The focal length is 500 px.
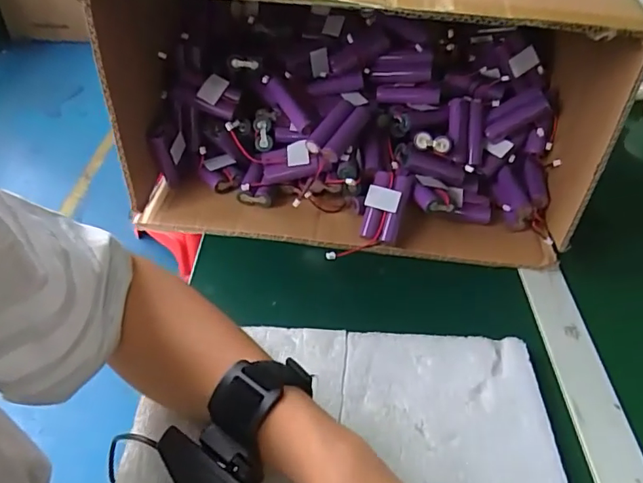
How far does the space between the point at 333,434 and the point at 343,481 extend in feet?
0.086

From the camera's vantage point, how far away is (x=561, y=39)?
1.592 ft

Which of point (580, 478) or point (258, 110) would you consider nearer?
point (580, 478)

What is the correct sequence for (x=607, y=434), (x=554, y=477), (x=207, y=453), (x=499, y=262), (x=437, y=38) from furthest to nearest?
1. (x=437, y=38)
2. (x=499, y=262)
3. (x=607, y=434)
4. (x=554, y=477)
5. (x=207, y=453)

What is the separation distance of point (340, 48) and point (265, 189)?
18.0 centimetres

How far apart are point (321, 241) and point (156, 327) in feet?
0.663

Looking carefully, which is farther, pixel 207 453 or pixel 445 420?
pixel 445 420

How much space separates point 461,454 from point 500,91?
0.357m

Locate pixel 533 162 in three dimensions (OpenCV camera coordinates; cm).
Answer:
(23.2, -8.7, 53.7)

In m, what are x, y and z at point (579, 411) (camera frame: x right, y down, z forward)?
(0.190, 0.124, 0.366)

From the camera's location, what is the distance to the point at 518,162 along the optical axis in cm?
54.2

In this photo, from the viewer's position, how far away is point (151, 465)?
0.318m

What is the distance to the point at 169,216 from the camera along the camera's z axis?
494mm

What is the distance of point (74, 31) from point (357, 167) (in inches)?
88.87

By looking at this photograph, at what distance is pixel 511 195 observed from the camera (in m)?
0.517

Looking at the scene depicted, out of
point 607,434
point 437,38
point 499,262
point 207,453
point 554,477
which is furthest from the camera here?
point 437,38

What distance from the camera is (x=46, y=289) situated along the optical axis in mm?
248

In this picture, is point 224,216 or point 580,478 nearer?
point 580,478

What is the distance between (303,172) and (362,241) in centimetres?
9.0

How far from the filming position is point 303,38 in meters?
0.562

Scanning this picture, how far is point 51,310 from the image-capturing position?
9.99 inches

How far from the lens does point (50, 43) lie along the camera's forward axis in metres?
2.243

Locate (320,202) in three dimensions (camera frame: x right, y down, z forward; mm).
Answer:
(-1, -40, 509)
